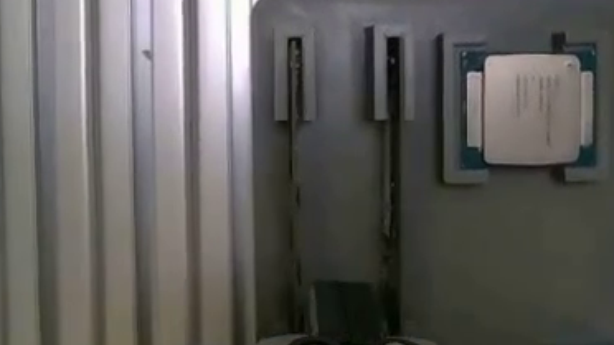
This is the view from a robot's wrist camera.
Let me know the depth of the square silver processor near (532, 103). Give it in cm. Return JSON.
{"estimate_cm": 24.6}
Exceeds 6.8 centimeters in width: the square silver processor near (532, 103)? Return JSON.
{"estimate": false}
